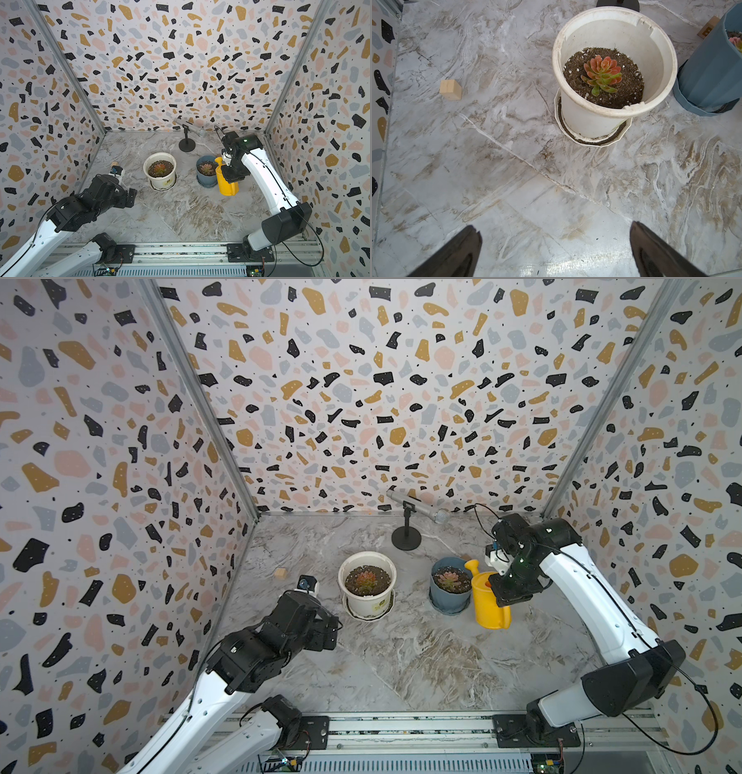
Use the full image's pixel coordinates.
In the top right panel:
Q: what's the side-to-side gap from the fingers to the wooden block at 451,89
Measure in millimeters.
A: 219 millimeters left, roughly.
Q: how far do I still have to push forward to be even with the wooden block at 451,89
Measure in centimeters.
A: Estimated 27.9 centimeters.
